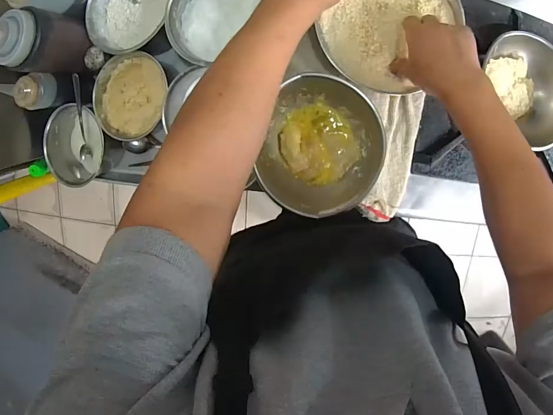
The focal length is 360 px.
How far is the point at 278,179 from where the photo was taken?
47.1 cm

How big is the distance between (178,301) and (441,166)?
44.1 centimetres

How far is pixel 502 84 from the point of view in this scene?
43.8 cm

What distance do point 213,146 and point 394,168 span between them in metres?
0.330

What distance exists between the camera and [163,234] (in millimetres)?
229

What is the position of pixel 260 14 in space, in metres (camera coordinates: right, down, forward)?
(-0.019, -0.178, 0.303)

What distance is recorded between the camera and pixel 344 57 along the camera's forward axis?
0.439 m

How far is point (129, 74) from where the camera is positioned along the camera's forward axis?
18.21 inches

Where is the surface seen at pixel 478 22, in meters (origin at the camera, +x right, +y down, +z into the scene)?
(0.300, -0.286, 0.437)

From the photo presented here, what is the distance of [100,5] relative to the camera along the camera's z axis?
0.413 meters

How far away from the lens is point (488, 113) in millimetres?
303

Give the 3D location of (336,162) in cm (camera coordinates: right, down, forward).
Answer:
(8.1, -6.2, 48.9)

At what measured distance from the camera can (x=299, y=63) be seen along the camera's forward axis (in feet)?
1.519

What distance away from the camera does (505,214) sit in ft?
0.973
